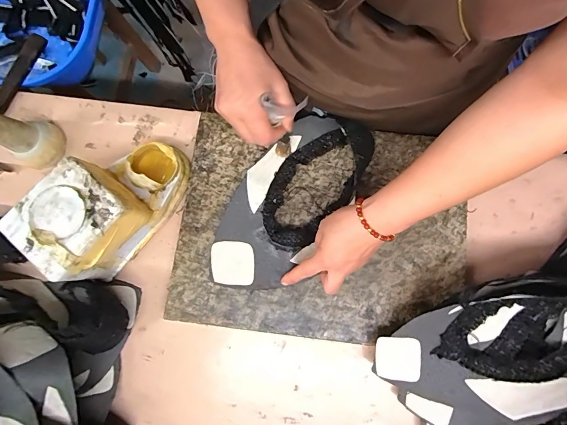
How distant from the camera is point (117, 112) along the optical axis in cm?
55.0

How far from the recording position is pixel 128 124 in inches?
21.52

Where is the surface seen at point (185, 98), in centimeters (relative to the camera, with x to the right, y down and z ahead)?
(-37.5, -44.2, 133.3)

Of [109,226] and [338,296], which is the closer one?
[109,226]

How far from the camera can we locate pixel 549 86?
0.255 m

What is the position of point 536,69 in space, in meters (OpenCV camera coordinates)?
(0.204, -0.116, 0.266)

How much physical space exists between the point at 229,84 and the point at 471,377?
453 mm

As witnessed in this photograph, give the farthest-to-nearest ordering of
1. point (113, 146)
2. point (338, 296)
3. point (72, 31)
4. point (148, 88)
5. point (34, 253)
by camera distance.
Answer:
point (148, 88)
point (72, 31)
point (113, 146)
point (338, 296)
point (34, 253)

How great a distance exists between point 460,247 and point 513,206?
114 mm

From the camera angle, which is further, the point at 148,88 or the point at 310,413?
the point at 148,88

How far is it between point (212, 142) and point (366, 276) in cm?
29.2

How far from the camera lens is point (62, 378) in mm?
429

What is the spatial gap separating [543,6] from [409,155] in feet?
1.021

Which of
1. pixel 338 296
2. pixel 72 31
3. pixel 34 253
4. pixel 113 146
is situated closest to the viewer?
pixel 34 253

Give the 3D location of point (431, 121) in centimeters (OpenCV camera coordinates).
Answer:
(19.9, -12.3, 45.4)

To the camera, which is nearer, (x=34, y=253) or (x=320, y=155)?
(x=34, y=253)

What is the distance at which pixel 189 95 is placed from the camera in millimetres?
1334

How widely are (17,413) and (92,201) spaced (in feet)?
0.786

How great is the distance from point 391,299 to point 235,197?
0.254 m

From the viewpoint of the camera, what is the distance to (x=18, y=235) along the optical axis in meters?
0.407

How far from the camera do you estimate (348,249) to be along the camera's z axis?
40.1cm

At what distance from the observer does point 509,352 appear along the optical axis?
1.393 feet

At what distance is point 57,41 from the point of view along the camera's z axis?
85.7 centimetres
